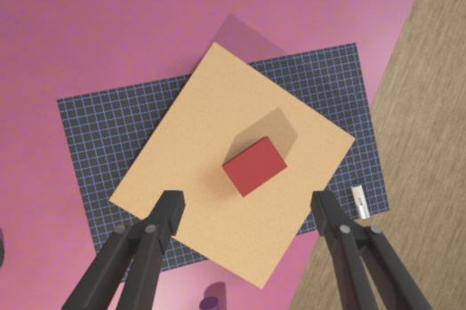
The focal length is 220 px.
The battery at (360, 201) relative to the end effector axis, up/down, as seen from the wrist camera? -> Looks like 5.5 in down.
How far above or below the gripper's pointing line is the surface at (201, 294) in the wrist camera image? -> Shift 9.9 in down to line up.
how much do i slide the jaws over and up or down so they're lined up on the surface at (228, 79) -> Roughly 1.0 in left and 1.1 in up.
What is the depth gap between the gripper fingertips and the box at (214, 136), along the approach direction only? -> Approx. 5.8 in.
